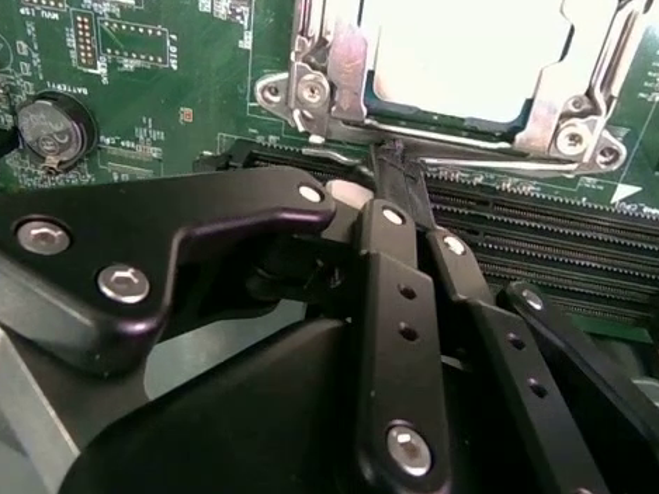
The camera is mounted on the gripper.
Work out how far the spot at (18,37) is from the spot at (316,94). Give it in inches.
=> ~3.5 inches
Which of the spot at (316,94) and the spot at (113,390) is at the front, depth-wise?
=> the spot at (113,390)
Looking at this photo, what's the depth of the spot at (495,59)? Give it in inches.
=> ~5.2 inches
the depth at the spot at (457,434)? Give it in inches.
=> ~3.2 inches
How far into the scene is the spot at (357,97), counting from the camera? Give it in inches.
=> ~5.7 inches
